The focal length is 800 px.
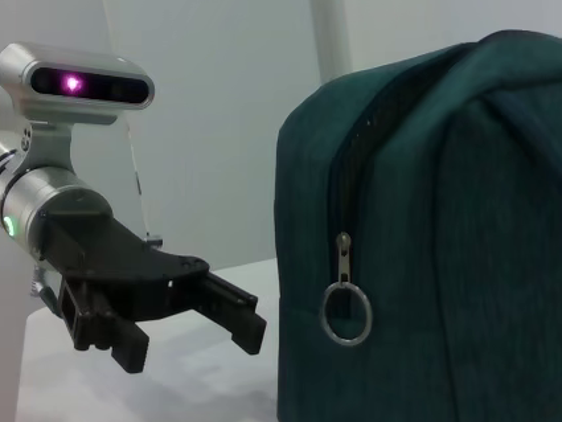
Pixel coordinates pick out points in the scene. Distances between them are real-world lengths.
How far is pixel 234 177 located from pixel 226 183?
16 mm

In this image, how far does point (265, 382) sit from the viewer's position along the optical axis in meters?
0.530

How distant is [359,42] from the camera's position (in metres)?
1.230

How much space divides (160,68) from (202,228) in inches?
11.05

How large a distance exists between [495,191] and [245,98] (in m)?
1.013

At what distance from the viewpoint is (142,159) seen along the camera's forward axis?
1.346 meters

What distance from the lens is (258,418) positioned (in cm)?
48.2

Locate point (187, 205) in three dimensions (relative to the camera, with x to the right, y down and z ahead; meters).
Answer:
(-0.160, -0.009, 1.361)

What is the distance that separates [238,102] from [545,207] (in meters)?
1.007

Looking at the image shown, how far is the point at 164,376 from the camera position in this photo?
0.567m

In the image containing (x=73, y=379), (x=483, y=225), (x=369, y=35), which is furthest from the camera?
(x=369, y=35)

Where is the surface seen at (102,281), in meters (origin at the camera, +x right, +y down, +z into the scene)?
(-0.092, 0.036, 0.413)

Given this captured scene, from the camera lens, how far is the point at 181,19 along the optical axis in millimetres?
1321

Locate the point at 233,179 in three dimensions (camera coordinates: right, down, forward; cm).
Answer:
(-8.1, -5.4, 135.5)

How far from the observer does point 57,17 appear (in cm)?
133.1

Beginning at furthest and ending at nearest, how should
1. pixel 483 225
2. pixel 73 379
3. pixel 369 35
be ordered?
pixel 369 35, pixel 73 379, pixel 483 225

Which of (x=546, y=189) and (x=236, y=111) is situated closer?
(x=546, y=189)

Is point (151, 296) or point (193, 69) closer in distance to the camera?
point (151, 296)

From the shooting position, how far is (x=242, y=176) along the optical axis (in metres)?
1.355

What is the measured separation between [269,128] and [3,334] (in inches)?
22.22

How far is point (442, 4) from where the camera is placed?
38.52 inches

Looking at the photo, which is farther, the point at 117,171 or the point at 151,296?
the point at 117,171

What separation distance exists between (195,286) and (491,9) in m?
0.584
